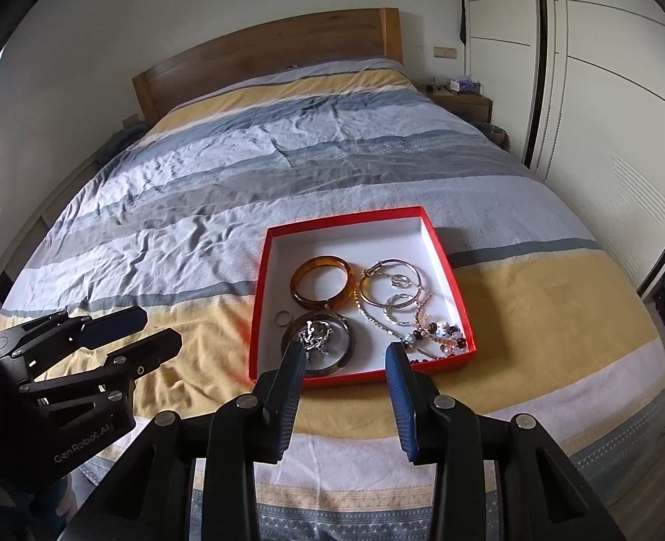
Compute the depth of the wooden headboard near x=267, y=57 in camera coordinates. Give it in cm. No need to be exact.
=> 134 centimeters
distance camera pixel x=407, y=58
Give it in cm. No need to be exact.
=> 141 centimeters
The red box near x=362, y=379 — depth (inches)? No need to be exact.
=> 9 inches
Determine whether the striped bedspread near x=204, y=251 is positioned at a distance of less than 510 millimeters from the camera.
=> Yes
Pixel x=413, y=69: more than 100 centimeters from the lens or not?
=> Yes
